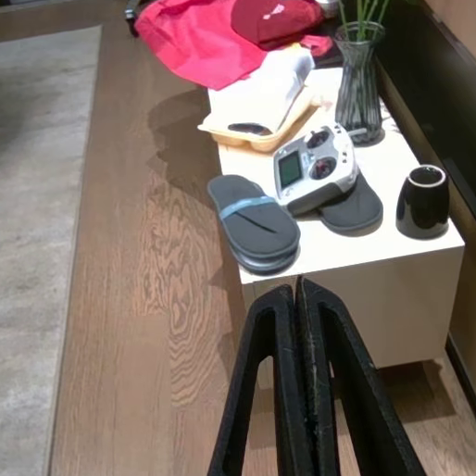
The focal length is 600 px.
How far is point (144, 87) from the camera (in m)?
2.430
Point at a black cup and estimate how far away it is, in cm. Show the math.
Location: (424, 201)
Endpoints: (422, 165), (422, 238)
Span in pixels = 238 − 165 = 73 px
Physical span ≈ 12.3 cm
Distance from the camera = focal length × physical span ÷ span in pixels = 600 × 12.3 ÷ 73 = 101.1 cm
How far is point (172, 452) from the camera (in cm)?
124.8
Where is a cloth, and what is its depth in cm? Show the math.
Location: (271, 20)
Endpoints: (231, 20), (321, 20)
Span in pixels = 321 − 231 = 90 px
Physical span ≈ 24.5 cm
Distance from the camera = focal length × physical span ÷ span in pixels = 600 × 24.5 ÷ 90 = 163.3 cm
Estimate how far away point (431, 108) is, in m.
1.225
